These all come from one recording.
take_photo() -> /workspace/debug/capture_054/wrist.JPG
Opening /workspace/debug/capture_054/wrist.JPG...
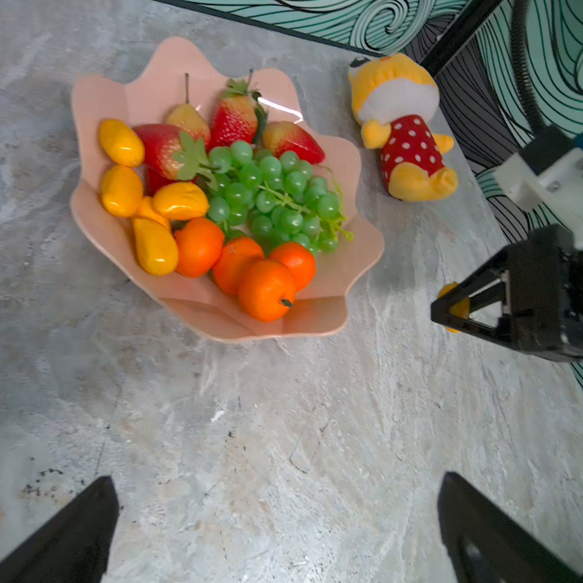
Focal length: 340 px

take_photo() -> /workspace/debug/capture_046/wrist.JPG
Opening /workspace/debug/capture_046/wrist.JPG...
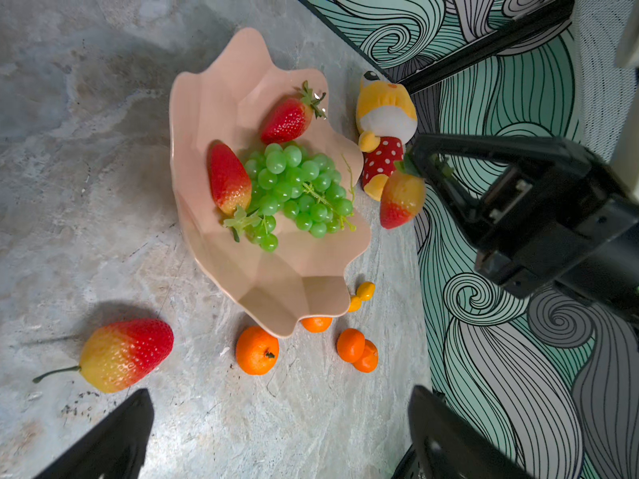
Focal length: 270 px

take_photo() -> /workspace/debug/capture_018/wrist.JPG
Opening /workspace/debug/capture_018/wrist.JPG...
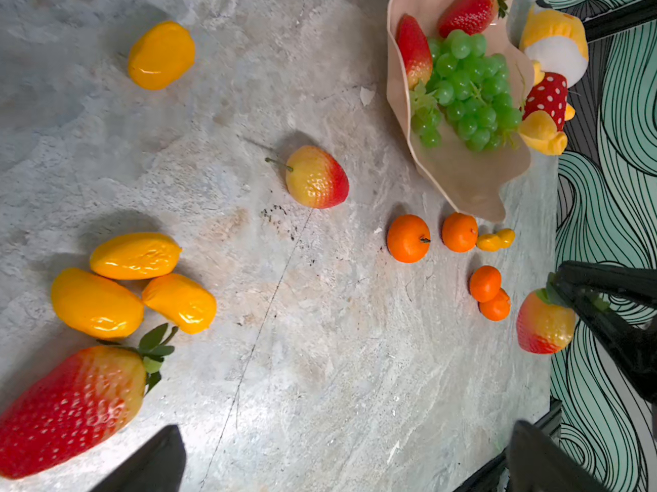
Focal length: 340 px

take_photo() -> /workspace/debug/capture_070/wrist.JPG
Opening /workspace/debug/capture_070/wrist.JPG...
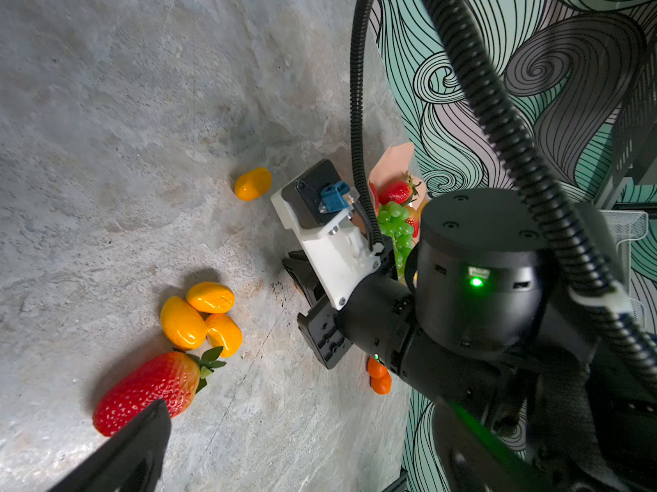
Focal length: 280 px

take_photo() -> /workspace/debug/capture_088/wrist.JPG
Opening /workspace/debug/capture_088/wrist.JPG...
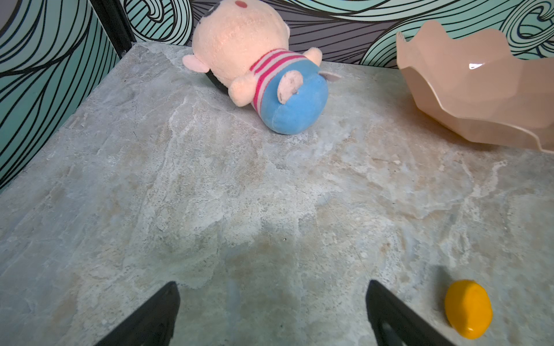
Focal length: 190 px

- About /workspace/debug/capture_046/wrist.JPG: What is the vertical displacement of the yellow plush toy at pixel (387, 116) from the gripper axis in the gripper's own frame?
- up 6.9 cm
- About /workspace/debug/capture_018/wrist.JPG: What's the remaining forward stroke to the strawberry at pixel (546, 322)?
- around 11.7 cm
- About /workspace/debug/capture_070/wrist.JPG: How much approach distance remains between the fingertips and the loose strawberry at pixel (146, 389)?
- around 5.3 cm
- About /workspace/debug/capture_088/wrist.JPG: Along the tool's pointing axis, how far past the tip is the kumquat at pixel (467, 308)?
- around 1.9 cm
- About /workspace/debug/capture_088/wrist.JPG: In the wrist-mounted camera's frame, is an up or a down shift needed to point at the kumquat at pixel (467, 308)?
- down
